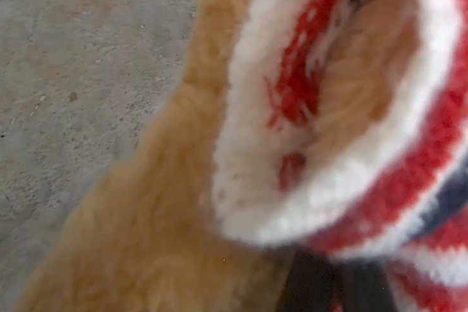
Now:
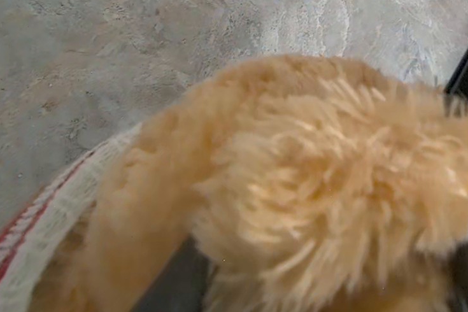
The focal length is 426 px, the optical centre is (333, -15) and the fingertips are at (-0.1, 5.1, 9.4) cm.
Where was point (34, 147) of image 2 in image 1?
[160, 6]
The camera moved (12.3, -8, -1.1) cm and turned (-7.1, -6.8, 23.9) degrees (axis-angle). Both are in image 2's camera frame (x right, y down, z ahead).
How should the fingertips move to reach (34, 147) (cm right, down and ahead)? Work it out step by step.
In image 1: (160, 6)
Lens distortion: small
Corrected for the turn = (160, 6) rotated by (7.1, 6.8, -23.9) degrees = (228, 10)
Disparity in x = 228 - 34 = 194 px
Pixels from centre = 228 - 333 = -105 px
Depth = (focal length * move right - pixels from centre * move ahead) / disparity = (426 * 12.3 - (-105) * (-1.1)) / 194 = (5239.8 - 115.5) / 194 = 5124.3 / 194 = 26.4 cm
Right of the camera ~ -18.5 cm
Down from the camera ~ 9.3 cm
From the fingertips = (right, down, depth) - fingertips = (-18.5, 9.3, 26.4) - (-0.1, 5.1, 9.4) = (-18.4, 4.2, 17.0) cm
Between the fingers? no
